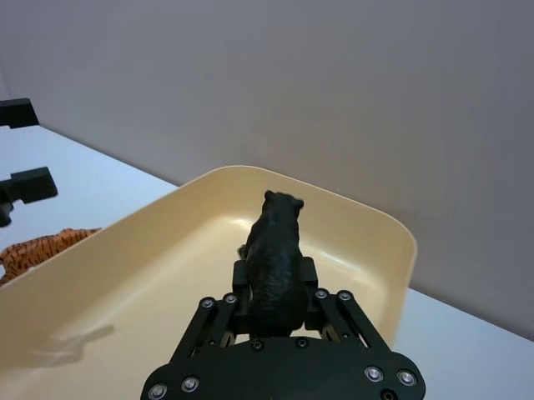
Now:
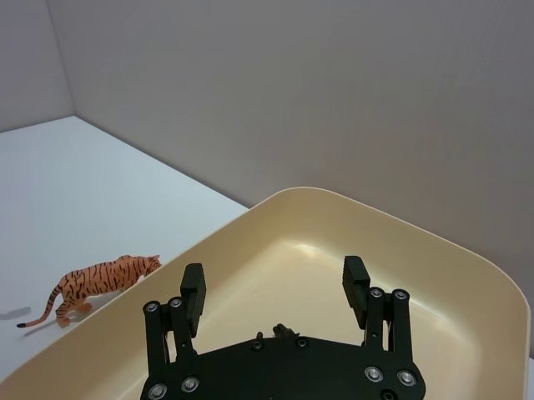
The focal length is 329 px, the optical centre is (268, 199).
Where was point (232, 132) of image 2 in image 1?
[172, 120]
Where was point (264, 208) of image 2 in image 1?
[202, 184]
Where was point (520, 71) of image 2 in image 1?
[395, 55]
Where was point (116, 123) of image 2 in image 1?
[59, 119]
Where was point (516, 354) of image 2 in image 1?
[404, 282]
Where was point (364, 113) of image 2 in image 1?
[284, 96]
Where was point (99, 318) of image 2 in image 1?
[41, 272]
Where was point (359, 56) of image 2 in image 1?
[276, 46]
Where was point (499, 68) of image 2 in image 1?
[381, 53]
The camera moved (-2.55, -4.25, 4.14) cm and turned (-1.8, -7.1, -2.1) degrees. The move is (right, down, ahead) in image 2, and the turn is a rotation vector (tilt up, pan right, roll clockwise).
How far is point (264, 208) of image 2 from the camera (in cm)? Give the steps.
Match in image 1: (202, 184)
Lens distortion: small
Corrected for the turn = (202, 184) rotated by (1.8, 7.1, 2.1) degrees = (244, 172)
Parallax in y = 172 - 208 = -36 px
Pixels from centre = 172 - 199 = -27 px
Depth = (focal length × move down - pixels from centre × move ahead) / parallax = (329 × (-4.25) - (-27) × 4.14) / (-36) = (-1398.25 - (-111.78)) / (-36) = -1286.47 / (-36) = 35.7 cm
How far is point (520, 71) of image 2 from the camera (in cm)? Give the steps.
Match in image 1: (395, 55)
Lens distortion: small
Corrected for the turn = (395, 55) rotated by (1.8, 7.1, 2.1) degrees = (453, 39)
Parallax in x = 453 - 520 = -67 px
Pixels from centre = 453 - 268 = 185 px
Depth = (focal length × move right - pixels from centre × move ahead) / parallax = (329 × (-2.55) - 185 × 4.14) / (-67) = (-838.95 - 765.9) / (-67) = -1604.85 / (-67) = 24.0 cm
